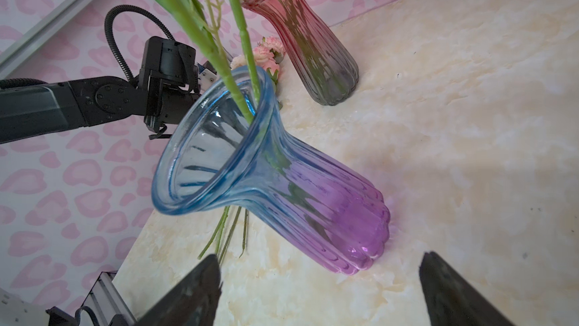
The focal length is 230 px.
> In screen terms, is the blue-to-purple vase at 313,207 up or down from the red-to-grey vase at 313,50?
Down
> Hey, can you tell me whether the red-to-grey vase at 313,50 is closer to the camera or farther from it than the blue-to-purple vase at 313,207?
Farther
